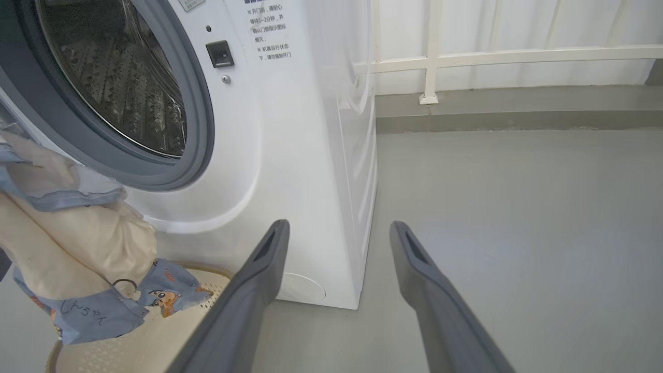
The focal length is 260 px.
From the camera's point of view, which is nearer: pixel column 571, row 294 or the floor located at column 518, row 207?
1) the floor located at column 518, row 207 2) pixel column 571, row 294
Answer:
2)
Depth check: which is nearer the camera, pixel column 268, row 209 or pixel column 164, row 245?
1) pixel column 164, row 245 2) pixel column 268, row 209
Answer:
2)
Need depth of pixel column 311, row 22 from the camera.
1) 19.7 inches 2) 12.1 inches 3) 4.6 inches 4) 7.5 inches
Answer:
4)
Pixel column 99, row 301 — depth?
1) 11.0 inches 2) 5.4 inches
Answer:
1)
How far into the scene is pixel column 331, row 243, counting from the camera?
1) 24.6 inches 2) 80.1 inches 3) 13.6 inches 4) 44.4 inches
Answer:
3)
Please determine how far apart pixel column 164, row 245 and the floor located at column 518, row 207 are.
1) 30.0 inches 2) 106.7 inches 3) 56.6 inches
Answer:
1)
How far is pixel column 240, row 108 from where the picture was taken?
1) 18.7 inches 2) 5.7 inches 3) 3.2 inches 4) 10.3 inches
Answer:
4)
